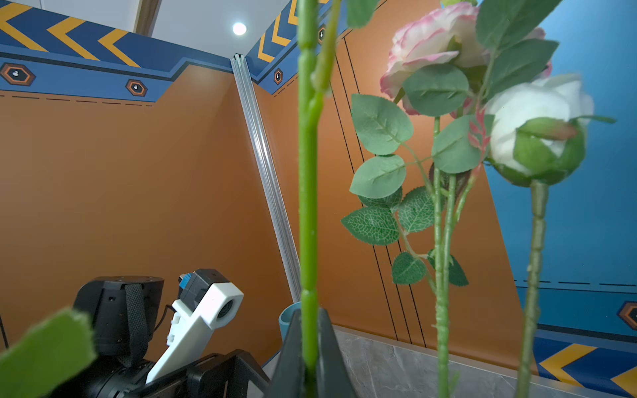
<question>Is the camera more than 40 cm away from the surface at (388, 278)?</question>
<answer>Yes</answer>
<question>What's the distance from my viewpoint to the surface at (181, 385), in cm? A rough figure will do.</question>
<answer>20 cm</answer>
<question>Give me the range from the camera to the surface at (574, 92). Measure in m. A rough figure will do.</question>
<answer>0.12 m</answer>
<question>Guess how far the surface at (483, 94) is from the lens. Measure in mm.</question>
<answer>142 mm</answer>
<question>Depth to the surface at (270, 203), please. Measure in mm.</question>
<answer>816 mm</answer>
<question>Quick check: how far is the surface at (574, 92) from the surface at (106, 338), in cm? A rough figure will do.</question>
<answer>39 cm</answer>
